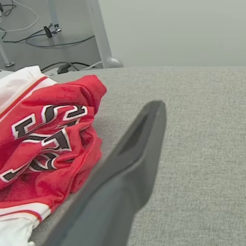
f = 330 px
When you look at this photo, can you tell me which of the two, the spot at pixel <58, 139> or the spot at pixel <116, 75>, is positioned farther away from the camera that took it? The spot at pixel <116, 75>
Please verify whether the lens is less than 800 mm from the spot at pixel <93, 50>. No
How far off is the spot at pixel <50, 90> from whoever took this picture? 313 mm
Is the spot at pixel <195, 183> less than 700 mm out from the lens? Yes
